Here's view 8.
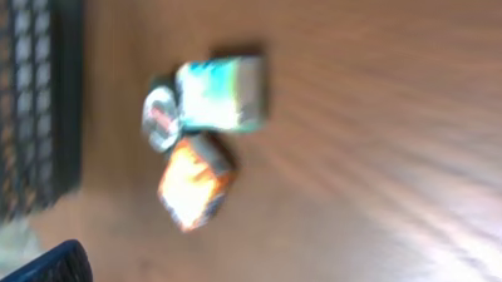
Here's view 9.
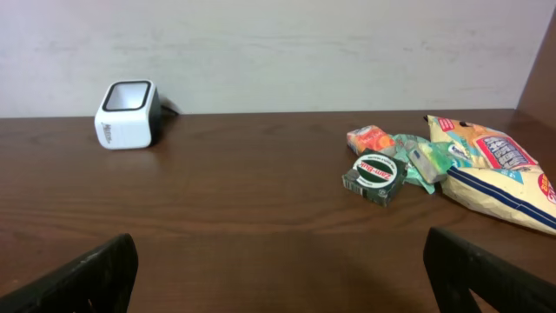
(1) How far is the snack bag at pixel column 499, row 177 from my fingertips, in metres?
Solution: 0.341 m.
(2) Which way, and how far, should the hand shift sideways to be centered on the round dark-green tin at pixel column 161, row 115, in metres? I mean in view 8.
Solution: Left: 0.117 m.
